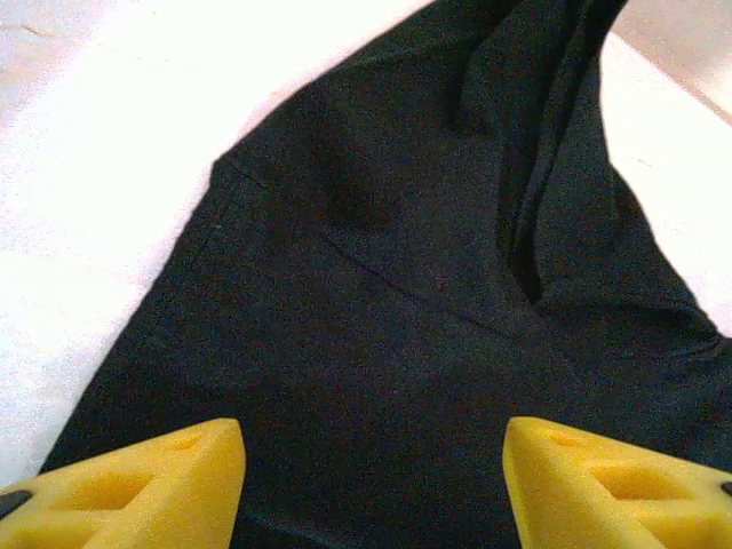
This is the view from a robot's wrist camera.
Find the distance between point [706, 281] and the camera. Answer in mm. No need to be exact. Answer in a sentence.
The z-distance from the camera to point [706, 281] is 245 mm.
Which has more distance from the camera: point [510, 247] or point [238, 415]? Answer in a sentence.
Comparing point [238, 415] with point [510, 247], the object at greater depth is point [510, 247].
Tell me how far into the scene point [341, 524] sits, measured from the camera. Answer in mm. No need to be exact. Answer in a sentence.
Point [341, 524] lies at roughly 131 mm from the camera.
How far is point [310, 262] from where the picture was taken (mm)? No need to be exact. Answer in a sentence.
The distance between the lens and point [310, 262] is 141 mm.
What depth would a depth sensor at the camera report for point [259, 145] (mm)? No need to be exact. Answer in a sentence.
The distance between the lens and point [259, 145] is 140 mm.
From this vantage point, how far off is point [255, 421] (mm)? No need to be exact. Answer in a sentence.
Looking through the camera, point [255, 421] is about 125 mm away.
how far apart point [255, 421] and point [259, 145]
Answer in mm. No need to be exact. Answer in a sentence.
Point [255, 421] and point [259, 145] are 82 mm apart.
